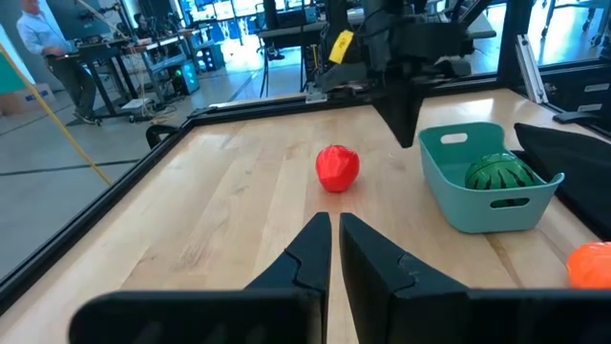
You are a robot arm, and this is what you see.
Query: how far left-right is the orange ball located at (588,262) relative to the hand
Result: right 7.9 inches
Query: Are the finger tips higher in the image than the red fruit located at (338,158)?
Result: no
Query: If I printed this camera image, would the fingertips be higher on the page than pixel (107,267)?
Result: yes
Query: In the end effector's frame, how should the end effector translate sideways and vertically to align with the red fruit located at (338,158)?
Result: right 1.1 inches, down 2.5 inches
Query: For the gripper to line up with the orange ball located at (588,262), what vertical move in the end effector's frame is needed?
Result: down 3.3 inches
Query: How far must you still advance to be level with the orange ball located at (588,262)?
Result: 3.8 inches
